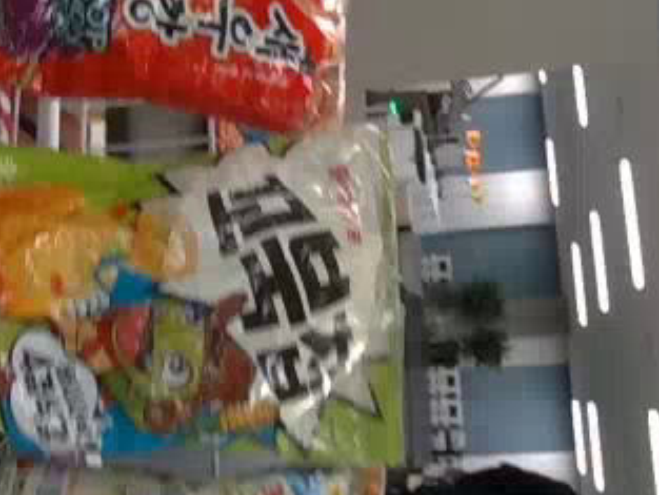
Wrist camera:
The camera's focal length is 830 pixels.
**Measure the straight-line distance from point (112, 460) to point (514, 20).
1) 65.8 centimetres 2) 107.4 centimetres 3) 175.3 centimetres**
3

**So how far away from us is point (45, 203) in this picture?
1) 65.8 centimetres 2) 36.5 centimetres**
2

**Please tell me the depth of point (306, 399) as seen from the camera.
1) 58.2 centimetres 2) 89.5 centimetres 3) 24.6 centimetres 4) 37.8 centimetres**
4

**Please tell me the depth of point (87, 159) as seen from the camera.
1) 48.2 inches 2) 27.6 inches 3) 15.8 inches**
3

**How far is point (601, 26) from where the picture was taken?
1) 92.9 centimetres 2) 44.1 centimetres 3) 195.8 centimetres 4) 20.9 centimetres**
3

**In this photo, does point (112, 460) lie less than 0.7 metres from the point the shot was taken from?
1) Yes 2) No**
1

